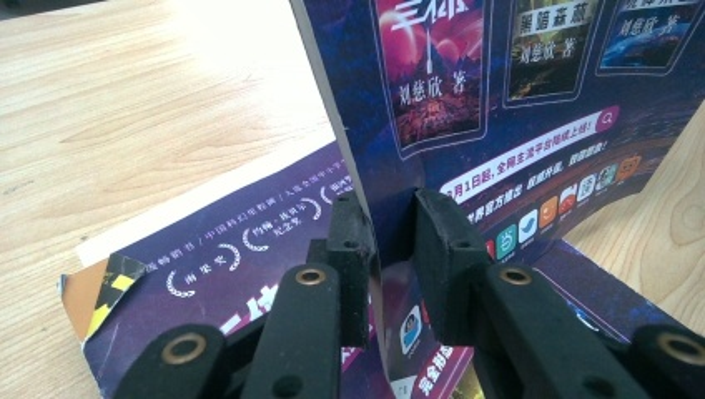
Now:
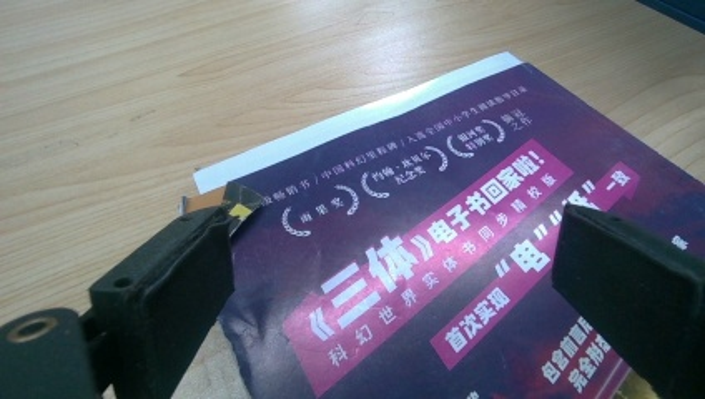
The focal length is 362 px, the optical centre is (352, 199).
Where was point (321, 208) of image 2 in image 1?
[205, 267]
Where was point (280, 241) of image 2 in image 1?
[165, 305]
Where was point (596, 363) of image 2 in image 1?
[440, 368]
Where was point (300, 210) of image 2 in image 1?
[184, 272]
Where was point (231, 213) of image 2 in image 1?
[114, 285]
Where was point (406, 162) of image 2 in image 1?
[284, 215]
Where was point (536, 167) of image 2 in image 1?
hidden
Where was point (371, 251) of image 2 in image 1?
[252, 302]
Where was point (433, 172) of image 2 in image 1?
[308, 221]
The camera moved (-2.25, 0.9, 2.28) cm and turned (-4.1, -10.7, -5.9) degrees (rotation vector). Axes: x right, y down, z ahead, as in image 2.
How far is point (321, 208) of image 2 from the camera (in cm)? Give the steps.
In image 1: (205, 267)
Lens distortion: small
Without the rotation = (205, 267) rotated by (4.1, 10.7, 5.9) degrees = (275, 226)
Parallax in x = 275 - 321 = -46 px
Pixels from centre = 275 - 352 = -77 px
Depth = (focal length * move right - pixels from centre * move ahead) / parallax = (362 * (-2.25) - (-77) * 2.28) / (-46) = (-814.5 - (-175.56)) / (-46) = -638.94 / (-46) = 13.9 cm
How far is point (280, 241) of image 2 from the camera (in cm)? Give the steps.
In image 1: (165, 305)
Lens distortion: small
Without the rotation = (165, 305) rotated by (4.1, 10.7, 5.9) degrees = (239, 256)
Parallax in x = 239 - 280 = -41 px
Pixels from centre = 239 - 352 = -113 px
Depth = (focal length * move right - pixels from centre * move ahead) / parallax = (362 * (-2.25) - (-113) * 2.28) / (-41) = (-814.5 - (-257.64)) / (-41) = -556.86 / (-41) = 13.6 cm
